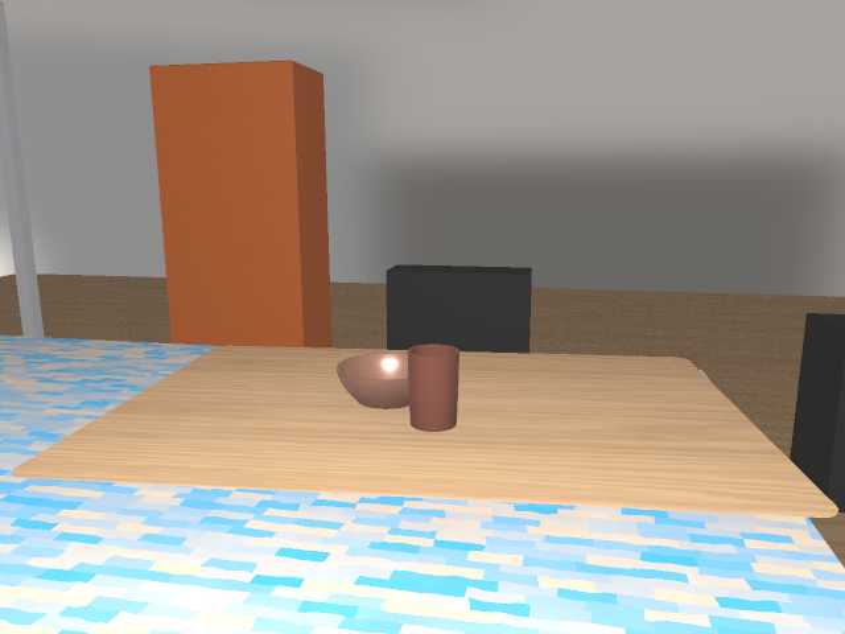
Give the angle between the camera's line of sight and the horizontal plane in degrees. 12 degrees.
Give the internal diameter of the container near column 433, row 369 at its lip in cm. 3.8 centimeters.
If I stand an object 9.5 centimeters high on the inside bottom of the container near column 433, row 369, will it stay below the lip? No.
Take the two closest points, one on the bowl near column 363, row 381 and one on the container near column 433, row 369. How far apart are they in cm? 0.9 centimeters.
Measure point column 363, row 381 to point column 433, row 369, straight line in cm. 7.6 centimeters.
